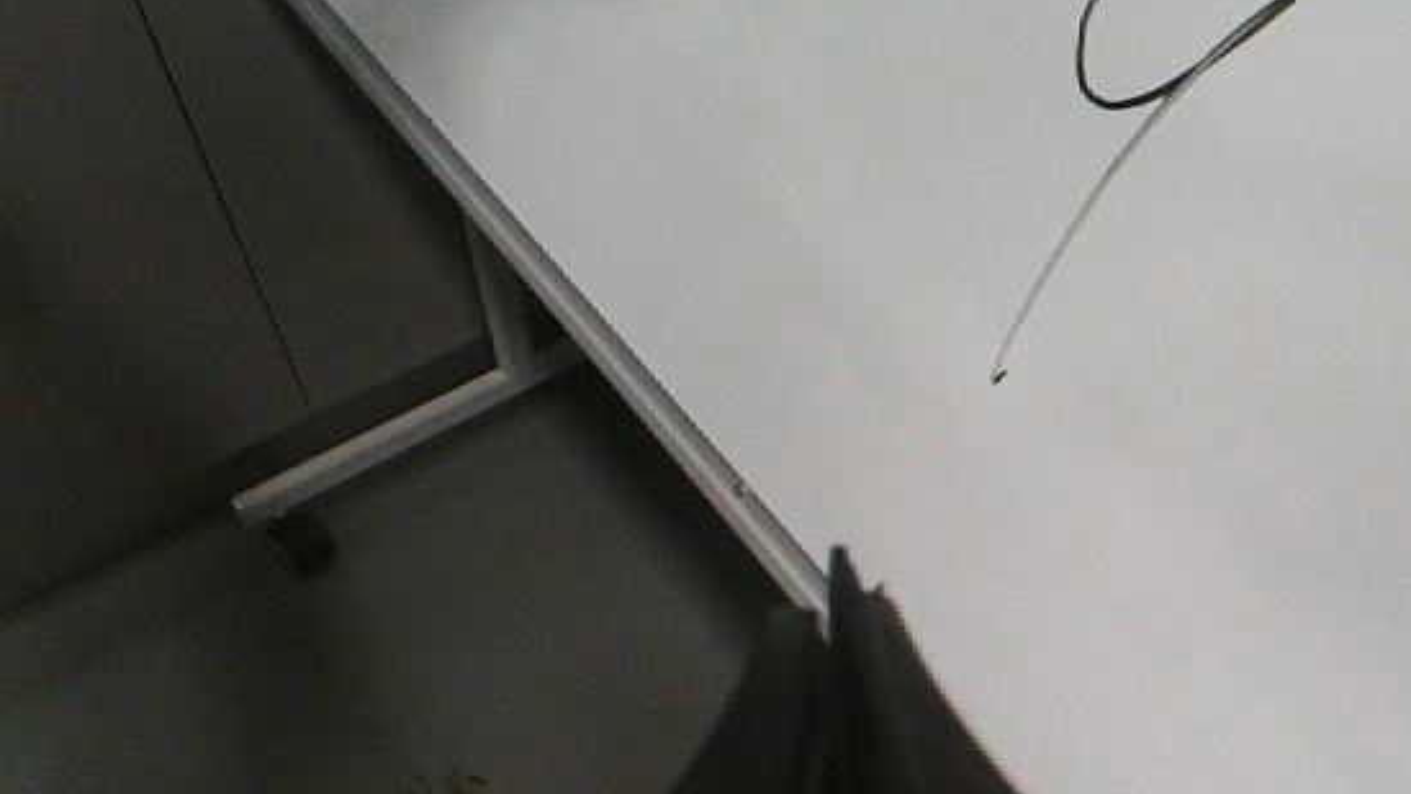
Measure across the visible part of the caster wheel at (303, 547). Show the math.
Actual size ≈ 6.5 cm
Endpoints: (287, 514), (316, 572)
Size in pixels = √((316 − 287)² + (572 − 514)²) = 65 px
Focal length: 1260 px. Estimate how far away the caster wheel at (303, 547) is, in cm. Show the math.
Depth = focal length × actual size ÷ size in pixels = 1260 × 6.5 ÷ 65 = 126.0 cm
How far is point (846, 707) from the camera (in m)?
0.09
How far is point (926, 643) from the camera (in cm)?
43.3
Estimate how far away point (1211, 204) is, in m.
0.36
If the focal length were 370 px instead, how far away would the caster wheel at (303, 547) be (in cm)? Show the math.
Depth = focal length × actual size ÷ size in pixels = 370 × 6.5 ÷ 65 = 37.0 cm
